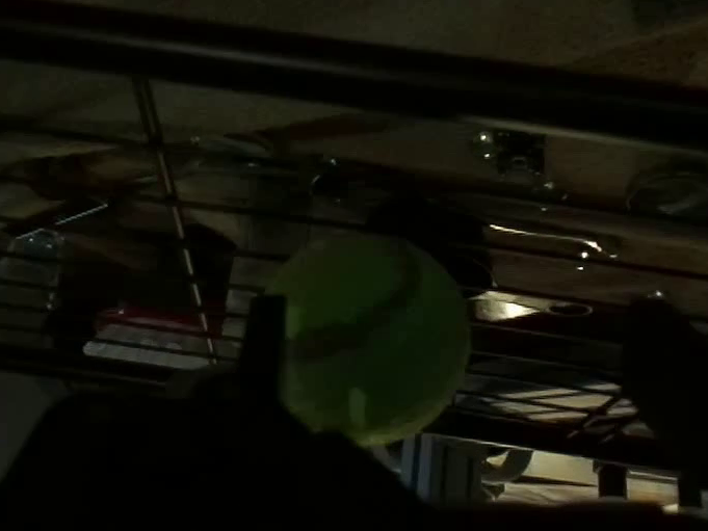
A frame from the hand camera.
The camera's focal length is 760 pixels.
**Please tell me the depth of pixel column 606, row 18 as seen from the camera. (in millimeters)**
approx. 292mm

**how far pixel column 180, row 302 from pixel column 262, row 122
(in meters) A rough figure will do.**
approx. 0.24m

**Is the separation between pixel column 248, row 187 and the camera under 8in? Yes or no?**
no

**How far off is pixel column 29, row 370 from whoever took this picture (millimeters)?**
approx. 412mm

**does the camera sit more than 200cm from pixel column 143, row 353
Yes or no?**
no

